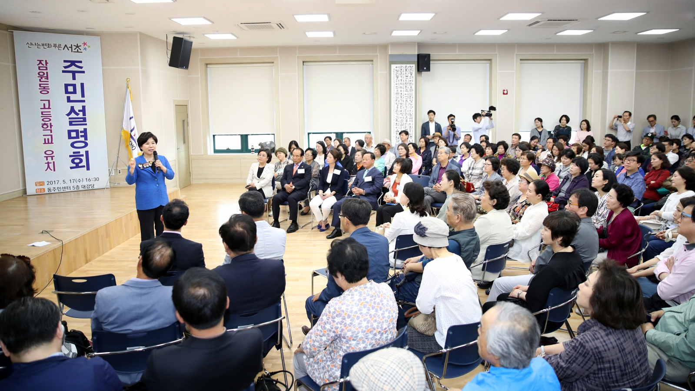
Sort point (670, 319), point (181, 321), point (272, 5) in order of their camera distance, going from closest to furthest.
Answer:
point (181, 321)
point (670, 319)
point (272, 5)

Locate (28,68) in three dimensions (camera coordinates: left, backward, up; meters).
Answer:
(6.18, -8.88, 2.46)

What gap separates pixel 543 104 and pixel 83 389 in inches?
532

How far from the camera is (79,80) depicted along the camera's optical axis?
9.44m

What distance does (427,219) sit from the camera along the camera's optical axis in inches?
114

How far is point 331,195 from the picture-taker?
24.0ft

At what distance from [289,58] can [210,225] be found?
638cm

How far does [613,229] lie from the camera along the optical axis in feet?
13.1

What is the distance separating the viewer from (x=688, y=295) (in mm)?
2912

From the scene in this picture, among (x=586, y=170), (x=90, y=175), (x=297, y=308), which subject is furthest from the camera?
(x=90, y=175)

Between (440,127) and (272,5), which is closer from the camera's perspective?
(272,5)

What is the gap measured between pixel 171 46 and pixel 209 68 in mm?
1516

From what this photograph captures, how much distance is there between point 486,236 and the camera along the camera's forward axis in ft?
13.9

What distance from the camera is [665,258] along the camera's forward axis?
3.59 meters

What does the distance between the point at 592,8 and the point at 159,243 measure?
893 cm

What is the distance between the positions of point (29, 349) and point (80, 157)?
9.05m

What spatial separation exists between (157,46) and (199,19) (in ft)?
7.85

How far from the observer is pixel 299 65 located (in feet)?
41.0

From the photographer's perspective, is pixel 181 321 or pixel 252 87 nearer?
pixel 181 321

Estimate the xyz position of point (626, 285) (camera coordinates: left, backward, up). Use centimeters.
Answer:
(-123, -202, -39)

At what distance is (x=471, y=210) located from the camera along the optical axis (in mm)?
3527

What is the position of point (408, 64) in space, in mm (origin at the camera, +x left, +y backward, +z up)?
(-1630, -12281, 3517)
